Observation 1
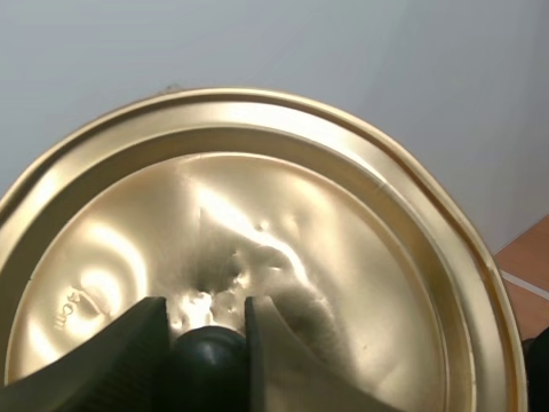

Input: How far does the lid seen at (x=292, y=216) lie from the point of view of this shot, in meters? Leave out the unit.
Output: 0.144
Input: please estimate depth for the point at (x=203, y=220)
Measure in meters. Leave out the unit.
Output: 0.144
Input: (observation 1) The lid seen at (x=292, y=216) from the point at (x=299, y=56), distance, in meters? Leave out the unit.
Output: 0.329
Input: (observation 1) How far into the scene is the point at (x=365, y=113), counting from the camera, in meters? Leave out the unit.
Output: 0.499
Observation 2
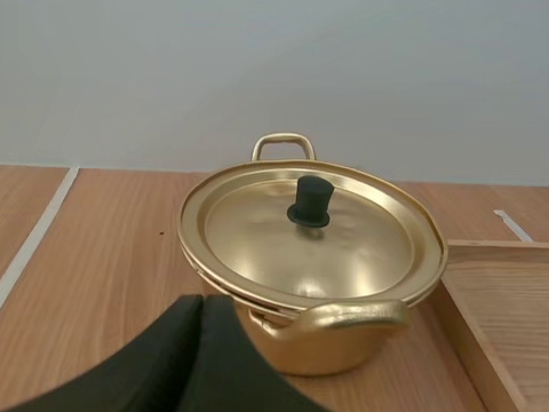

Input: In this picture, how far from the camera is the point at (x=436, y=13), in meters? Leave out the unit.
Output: 0.420
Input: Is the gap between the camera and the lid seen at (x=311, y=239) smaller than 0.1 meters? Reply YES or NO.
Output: NO
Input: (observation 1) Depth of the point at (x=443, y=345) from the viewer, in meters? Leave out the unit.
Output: 0.135
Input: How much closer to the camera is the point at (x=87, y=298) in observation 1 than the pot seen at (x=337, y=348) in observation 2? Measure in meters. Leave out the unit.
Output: 0.103
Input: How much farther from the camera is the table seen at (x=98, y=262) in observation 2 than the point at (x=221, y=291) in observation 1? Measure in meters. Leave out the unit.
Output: 0.204
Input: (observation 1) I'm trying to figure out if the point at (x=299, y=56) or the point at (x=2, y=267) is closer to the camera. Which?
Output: point at (x=2, y=267)
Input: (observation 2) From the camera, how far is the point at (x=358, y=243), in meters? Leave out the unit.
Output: 0.271
